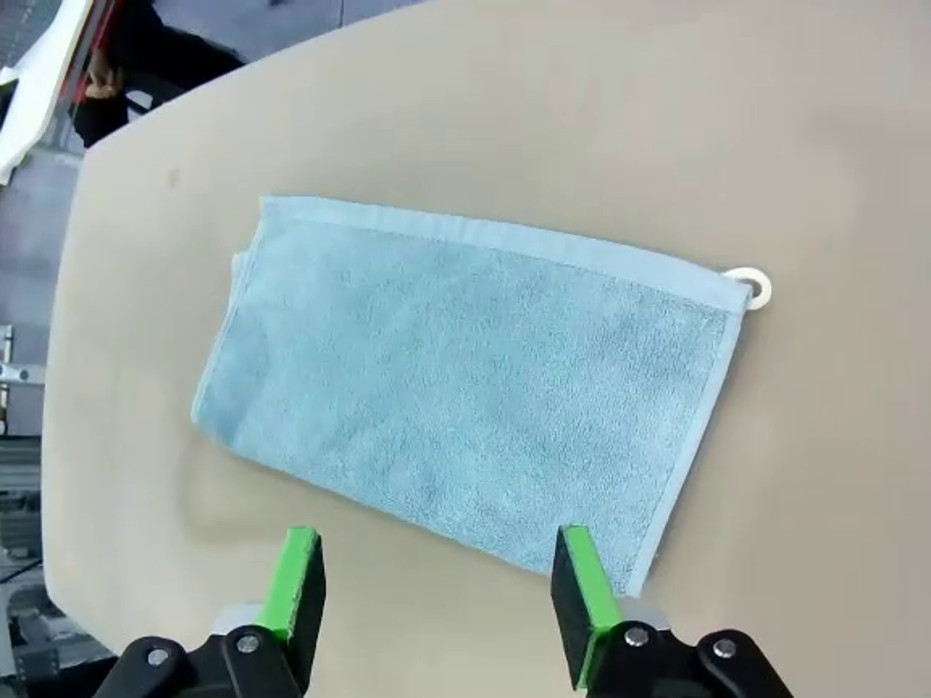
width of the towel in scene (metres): 0.186
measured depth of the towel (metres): 0.334
